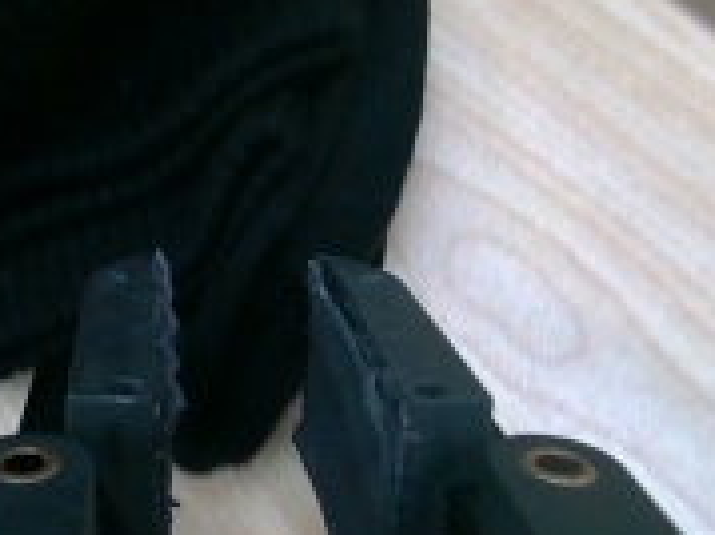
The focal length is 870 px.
Need the closer of the spot at [245, 325] and the spot at [357, 401] to the camera.
The spot at [357, 401]
Distance of the spot at [269, 509] from the lens? Round it.
13 cm
Compared with the spot at [429, 225], is the spot at [133, 365] closer to the camera? Yes or no?
Yes
Tell me whether the spot at [449, 517] is closer to the camera than the spot at [453, 269]. Yes or no?
Yes
How far apart are the spot at [357, 401] and the spot at [245, 325] in real space, point to point? Round it.
3 cm
